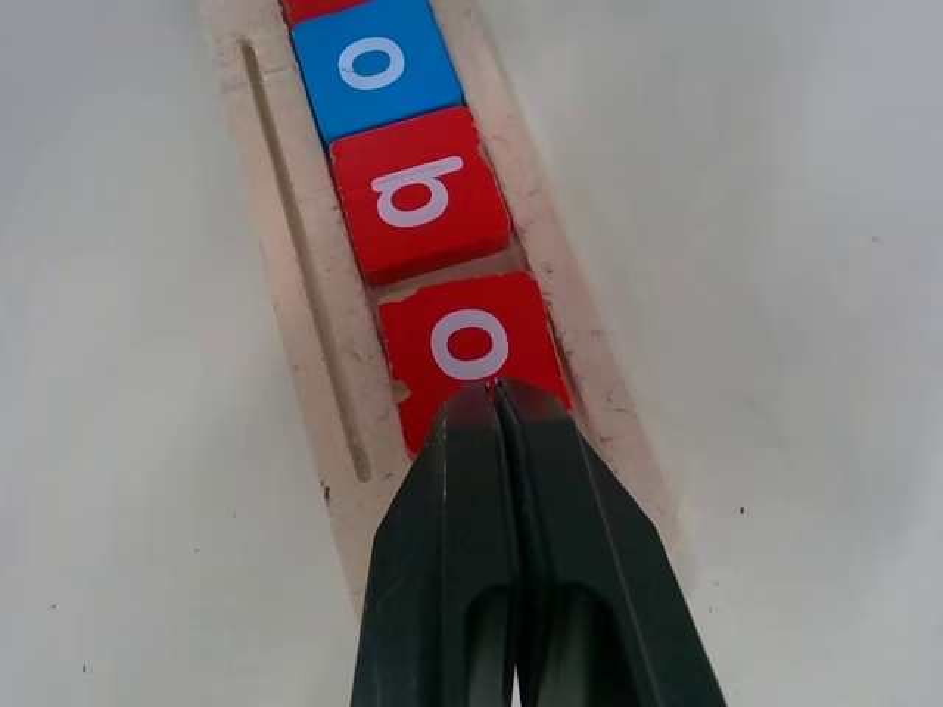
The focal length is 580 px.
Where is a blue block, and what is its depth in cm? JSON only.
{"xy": [398, 74], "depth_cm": 12.4}
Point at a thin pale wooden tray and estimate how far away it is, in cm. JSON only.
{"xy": [326, 308], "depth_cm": 11.6}
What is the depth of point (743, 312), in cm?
12.4
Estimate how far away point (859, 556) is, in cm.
11.2
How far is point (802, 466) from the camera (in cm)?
11.7
